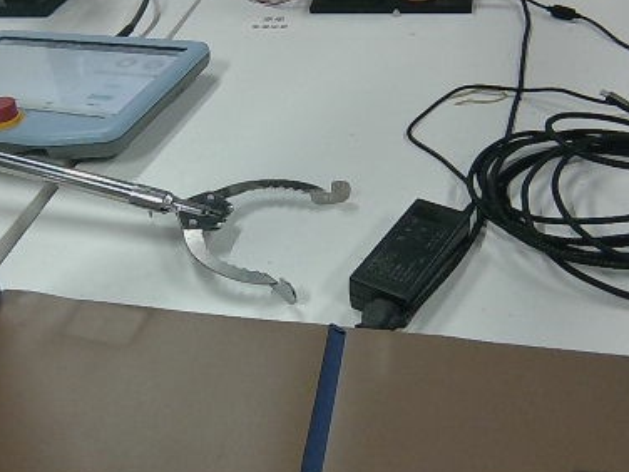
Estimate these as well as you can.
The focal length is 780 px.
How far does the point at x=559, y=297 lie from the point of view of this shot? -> roughly 56.0 cm
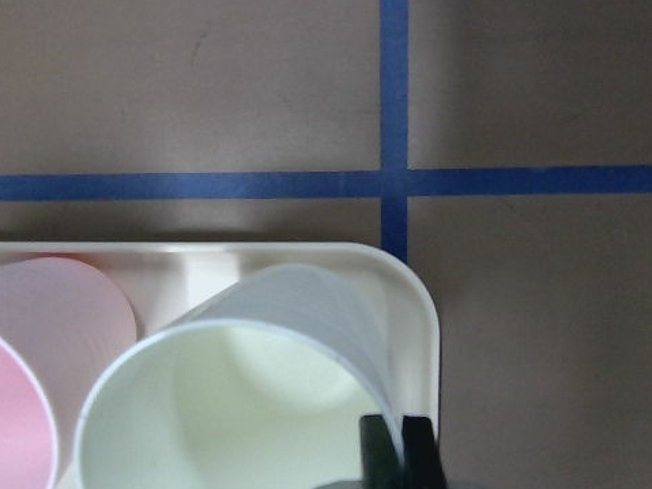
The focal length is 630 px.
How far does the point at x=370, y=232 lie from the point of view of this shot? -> roughly 23.7 cm
